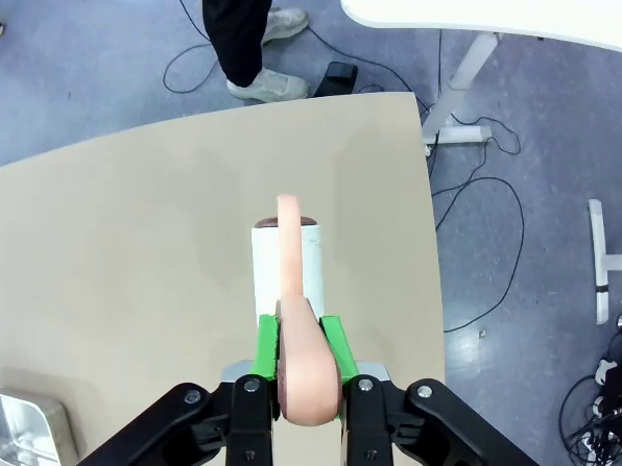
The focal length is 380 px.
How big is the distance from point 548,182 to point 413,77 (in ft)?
2.105

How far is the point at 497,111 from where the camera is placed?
1246mm

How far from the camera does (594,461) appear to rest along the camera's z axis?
101.0 cm

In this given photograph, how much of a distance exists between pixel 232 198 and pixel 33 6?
7.767 feet

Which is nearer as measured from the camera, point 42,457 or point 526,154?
point 42,457

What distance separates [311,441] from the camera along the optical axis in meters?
0.392

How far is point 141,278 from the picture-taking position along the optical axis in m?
0.424

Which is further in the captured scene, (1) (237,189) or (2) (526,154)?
(2) (526,154)

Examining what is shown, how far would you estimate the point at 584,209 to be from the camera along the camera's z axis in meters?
1.184

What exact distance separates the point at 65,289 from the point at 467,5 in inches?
26.25

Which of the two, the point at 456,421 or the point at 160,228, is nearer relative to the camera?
the point at 456,421

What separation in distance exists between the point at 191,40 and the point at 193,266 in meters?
1.331

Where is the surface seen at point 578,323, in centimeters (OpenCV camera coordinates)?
(102.1, 34.5, 115.5)

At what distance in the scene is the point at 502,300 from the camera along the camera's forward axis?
1199 millimetres

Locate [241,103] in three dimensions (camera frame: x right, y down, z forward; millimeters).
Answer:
(-258, -481, 1331)

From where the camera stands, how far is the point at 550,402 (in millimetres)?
1143

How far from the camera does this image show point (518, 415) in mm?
1155

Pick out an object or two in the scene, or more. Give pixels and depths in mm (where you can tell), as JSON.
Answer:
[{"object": "roll", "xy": [266, 271]}, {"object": "pan", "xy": [21, 433], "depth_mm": 430}]
